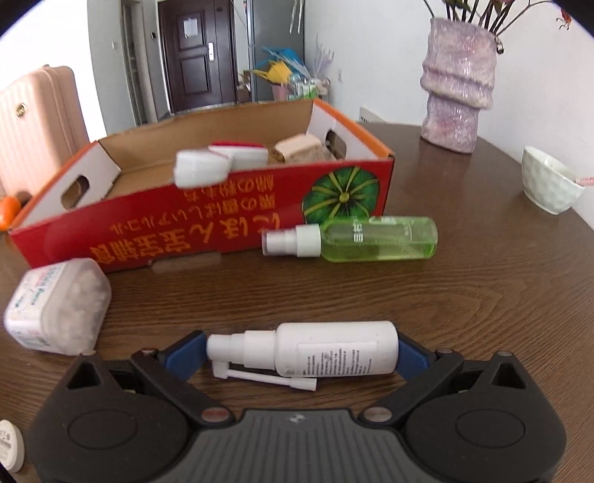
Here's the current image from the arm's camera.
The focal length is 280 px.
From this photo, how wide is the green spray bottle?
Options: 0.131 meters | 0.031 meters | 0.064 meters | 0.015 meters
0.031 meters

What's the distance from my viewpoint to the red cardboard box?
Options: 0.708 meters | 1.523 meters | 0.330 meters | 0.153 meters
0.153 meters

